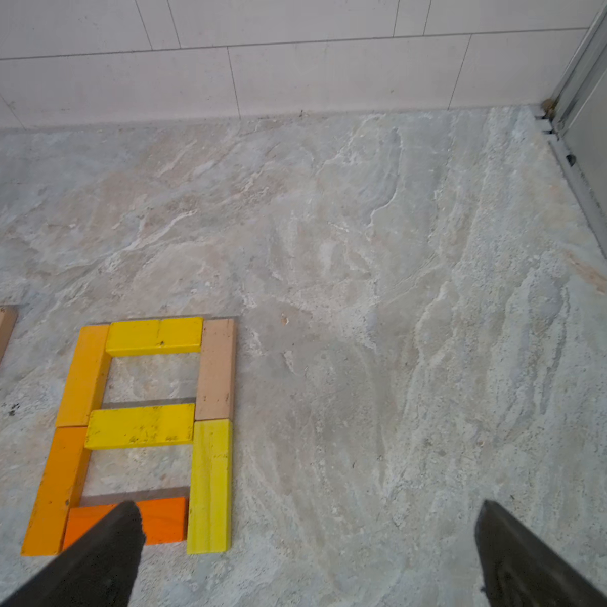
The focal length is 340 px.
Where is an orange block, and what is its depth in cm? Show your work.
Pixel: (66, 466)
Opposite edges: (39, 487), (79, 498)
Span in pixels = sqrt((79 - 39)^2 + (498 - 487)^2) = 41 px
Physical span: about 3.3 cm
Depth = focal length * physical span / span in pixels = 340 * 3.3 / 41 = 27.4 cm
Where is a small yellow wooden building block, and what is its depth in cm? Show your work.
Pixel: (133, 426)
Opposite edges: (87, 430), (193, 423)
Span in pixels = sqrt((193 - 87)^2 + (430 - 423)^2) = 106 px
Physical span: about 9.1 cm
Depth = focal length * physical span / span in pixels = 340 * 9.1 / 106 = 29.2 cm
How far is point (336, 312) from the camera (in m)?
0.347
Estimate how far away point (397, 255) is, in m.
0.376
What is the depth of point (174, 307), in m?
0.360
